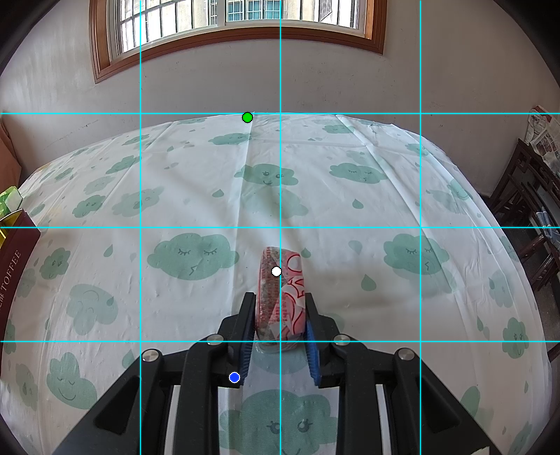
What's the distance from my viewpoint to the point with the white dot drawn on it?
10.8 centimetres.

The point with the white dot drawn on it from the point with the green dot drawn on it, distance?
36.7 centimetres.

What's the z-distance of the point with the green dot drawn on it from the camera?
36.4 centimetres.

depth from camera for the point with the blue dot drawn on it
6.3 centimetres.

